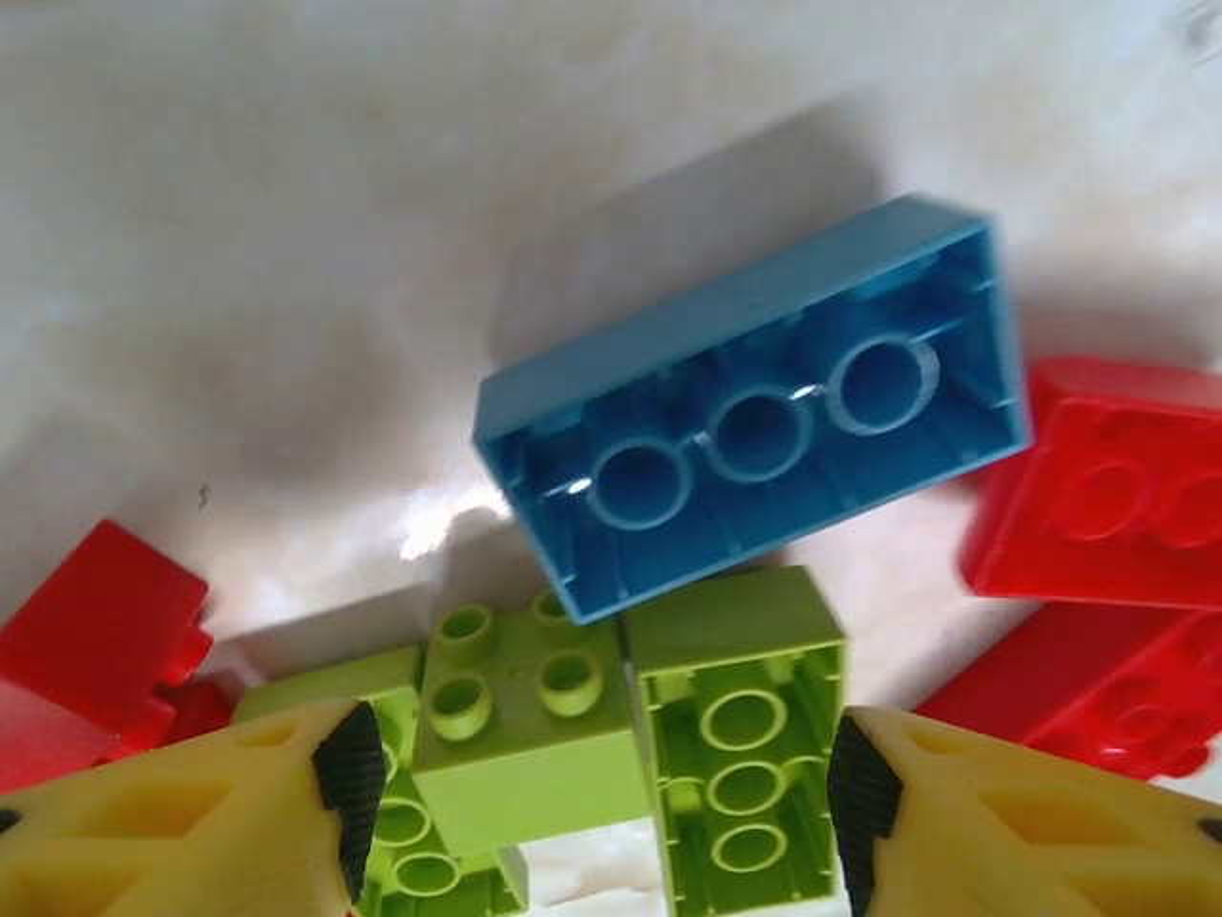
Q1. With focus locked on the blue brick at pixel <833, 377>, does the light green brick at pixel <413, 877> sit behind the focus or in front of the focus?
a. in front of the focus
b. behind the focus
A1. b

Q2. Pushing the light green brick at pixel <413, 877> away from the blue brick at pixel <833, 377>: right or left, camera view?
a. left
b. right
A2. a

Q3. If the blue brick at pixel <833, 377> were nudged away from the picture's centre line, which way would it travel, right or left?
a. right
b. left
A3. a

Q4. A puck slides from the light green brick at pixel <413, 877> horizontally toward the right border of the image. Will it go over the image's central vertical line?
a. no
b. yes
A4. b

